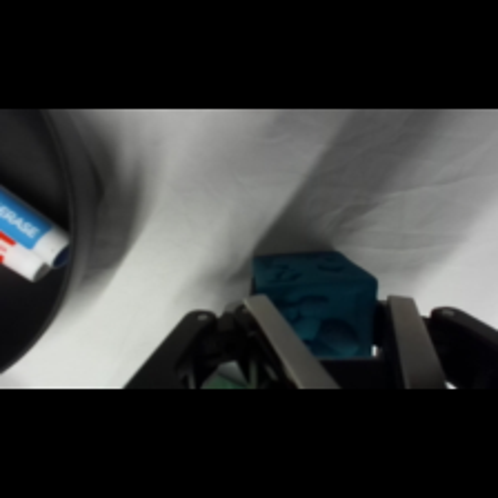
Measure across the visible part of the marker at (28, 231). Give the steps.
Real size ≈ 1.7 cm
Opposite edges: (20, 243), (41, 214)
Apparent size = √((41 − 20)² + (243 − 214)²) = 36 px
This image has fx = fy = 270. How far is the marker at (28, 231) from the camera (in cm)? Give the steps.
Depth = focal length × real size ÷ apparent size = 270 × 1.7 ÷ 36 = 12.8 cm
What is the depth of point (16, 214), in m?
0.13
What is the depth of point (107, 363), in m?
0.18
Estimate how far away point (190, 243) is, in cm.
16.3
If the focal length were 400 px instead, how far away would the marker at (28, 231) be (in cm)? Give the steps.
Depth = focal length × real size ÷ apparent size = 400 × 1.7 ÷ 36 = 18.9 cm
